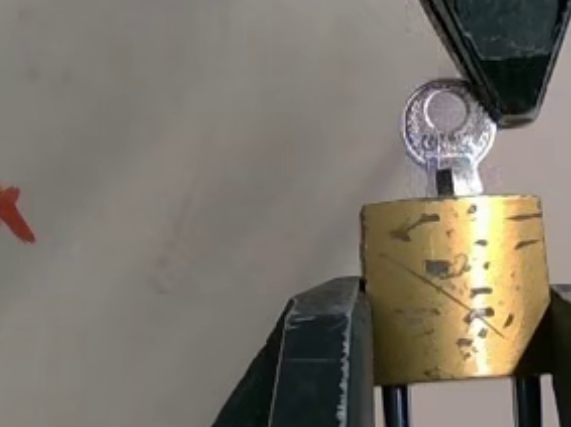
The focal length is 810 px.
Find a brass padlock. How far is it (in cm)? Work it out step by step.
Location: (454, 291)
Endpoints: (448, 195), (464, 380)
Apparent span = √((464 − 448)² + (380 − 195)²) = 186 px
Real span ≈ 2.4 cm
Distance from the camera = focal length × real span / apparent span = 810 × 2.4 / 186 = 10.5 cm
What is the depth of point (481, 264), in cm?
10.1
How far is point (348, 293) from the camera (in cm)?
10.0
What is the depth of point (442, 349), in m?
0.100
